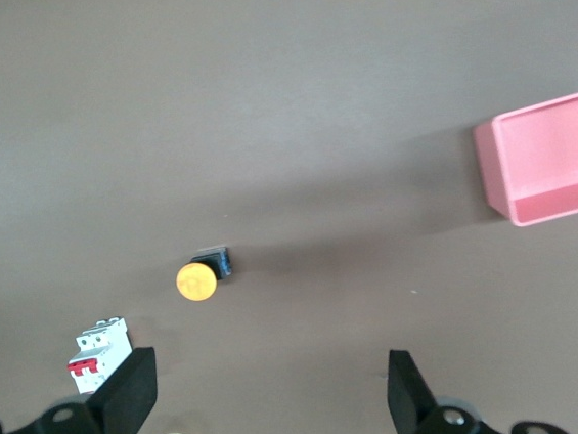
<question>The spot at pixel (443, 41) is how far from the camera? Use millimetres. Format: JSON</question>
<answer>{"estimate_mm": 423}</answer>
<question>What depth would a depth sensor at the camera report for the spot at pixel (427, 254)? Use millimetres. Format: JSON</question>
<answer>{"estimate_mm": 462}</answer>
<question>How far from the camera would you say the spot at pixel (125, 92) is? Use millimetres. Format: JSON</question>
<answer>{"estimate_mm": 458}</answer>
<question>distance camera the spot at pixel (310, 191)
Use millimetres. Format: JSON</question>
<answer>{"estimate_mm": 461}</answer>
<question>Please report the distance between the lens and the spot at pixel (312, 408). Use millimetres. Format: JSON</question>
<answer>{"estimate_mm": 503}</answer>
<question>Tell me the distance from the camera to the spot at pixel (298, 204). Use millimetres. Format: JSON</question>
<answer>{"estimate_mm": 464}</answer>
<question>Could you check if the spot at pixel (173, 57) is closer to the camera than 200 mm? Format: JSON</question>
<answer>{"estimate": false}</answer>
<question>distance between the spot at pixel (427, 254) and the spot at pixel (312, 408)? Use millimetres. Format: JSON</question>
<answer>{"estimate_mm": 245}</answer>
